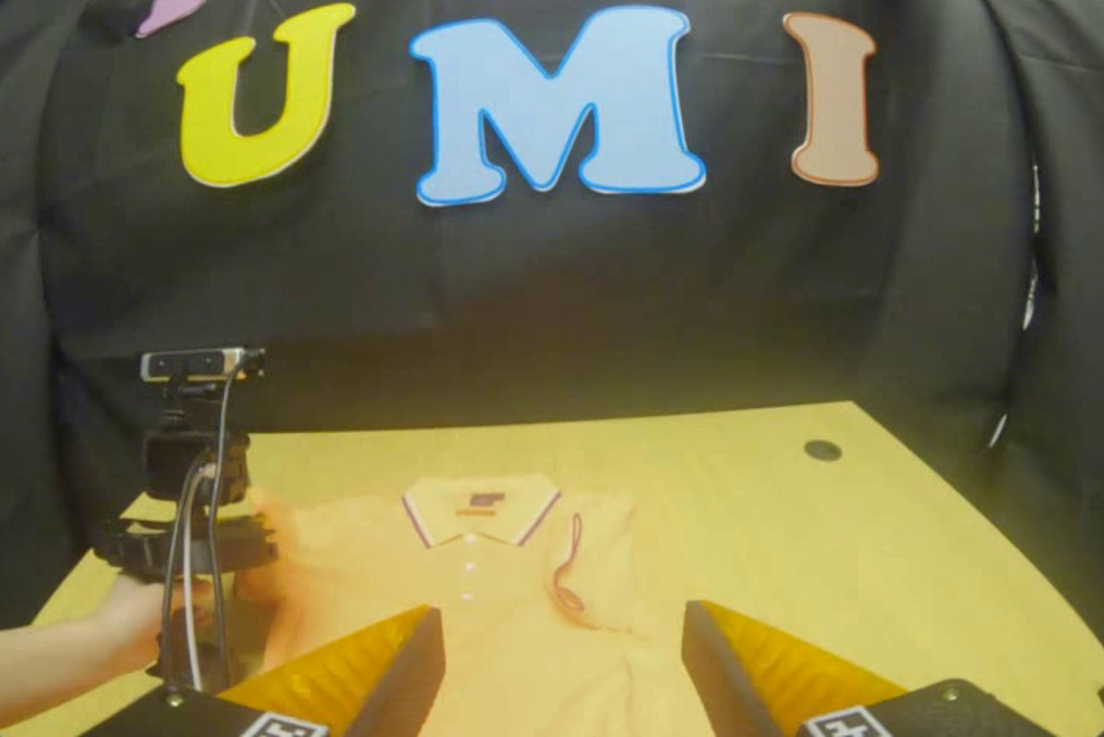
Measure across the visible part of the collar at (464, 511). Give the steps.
Real size ≈ 15.6 cm
Edge pixels: (409, 513), (550, 509)
Size in pixels = sqrt((550 - 409)^2 + (513 - 509)^2) = 141 px
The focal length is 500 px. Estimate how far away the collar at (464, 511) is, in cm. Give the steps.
Depth = focal length * real size / size in pixels = 500 * 15.6 / 141 = 55.3 cm
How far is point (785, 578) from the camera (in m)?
0.410
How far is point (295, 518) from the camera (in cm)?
50.3
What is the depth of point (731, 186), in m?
0.546
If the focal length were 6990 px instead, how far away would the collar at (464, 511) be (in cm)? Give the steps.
Depth = focal length * real size / size in pixels = 6990 * 15.6 / 141 = 773.4 cm
